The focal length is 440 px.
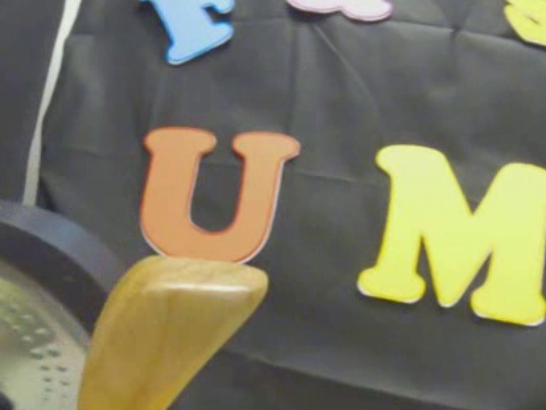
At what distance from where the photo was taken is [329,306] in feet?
2.386

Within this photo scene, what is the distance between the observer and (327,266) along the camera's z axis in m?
0.749

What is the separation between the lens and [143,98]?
938mm

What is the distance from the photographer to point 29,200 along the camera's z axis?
36.46 inches

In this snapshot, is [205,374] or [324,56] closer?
[205,374]

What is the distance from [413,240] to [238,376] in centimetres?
41.8

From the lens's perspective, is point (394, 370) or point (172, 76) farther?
point (172, 76)

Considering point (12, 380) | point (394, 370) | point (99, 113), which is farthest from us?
point (99, 113)

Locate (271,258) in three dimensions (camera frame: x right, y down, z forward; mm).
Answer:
(-1, 109, 774)

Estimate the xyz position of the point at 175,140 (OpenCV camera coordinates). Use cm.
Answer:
(-20.2, -15.7, 88.3)

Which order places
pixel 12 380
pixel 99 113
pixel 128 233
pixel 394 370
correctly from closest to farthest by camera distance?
1. pixel 12 380
2. pixel 394 370
3. pixel 128 233
4. pixel 99 113

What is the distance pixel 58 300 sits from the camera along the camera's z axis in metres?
0.188

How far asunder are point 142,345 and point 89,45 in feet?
3.843

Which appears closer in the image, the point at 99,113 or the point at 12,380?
the point at 12,380

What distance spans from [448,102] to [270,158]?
398mm

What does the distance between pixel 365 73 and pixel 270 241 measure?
0.436 metres

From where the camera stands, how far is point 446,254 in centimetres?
70.8

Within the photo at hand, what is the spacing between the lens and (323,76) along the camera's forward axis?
0.852 meters

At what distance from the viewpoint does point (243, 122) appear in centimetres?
86.4

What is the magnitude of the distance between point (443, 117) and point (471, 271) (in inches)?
12.65

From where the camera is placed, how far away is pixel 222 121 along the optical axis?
0.875 meters

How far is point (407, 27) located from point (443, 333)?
683 millimetres

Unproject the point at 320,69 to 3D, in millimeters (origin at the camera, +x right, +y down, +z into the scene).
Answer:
(120, -317, 857)
